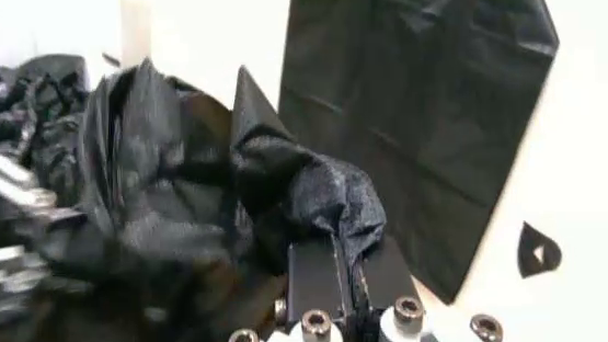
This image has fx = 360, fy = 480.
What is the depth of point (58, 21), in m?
1.146
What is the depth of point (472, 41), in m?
0.379
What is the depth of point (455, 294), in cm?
46.0
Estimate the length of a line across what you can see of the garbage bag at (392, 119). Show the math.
True size ≈ 31.9 cm
Edges: (279, 106), (522, 135)
Size in pixels = sqrt((522 - 279)^2 + (135 - 106)^2) = 245 px
